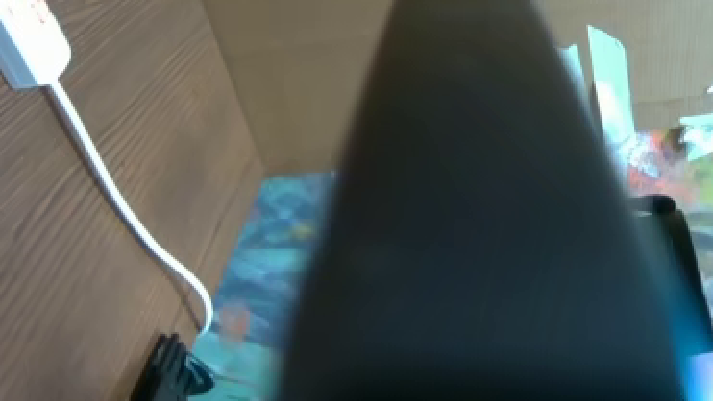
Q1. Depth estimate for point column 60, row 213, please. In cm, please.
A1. Estimated at 56.6cm.

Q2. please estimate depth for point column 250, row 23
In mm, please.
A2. It's about 910mm away.

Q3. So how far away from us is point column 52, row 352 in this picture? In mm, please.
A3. Close to 536mm.

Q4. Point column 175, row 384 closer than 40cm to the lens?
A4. no

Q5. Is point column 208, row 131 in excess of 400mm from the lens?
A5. yes

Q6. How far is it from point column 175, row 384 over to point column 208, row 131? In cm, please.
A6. They're about 34.2cm apart.

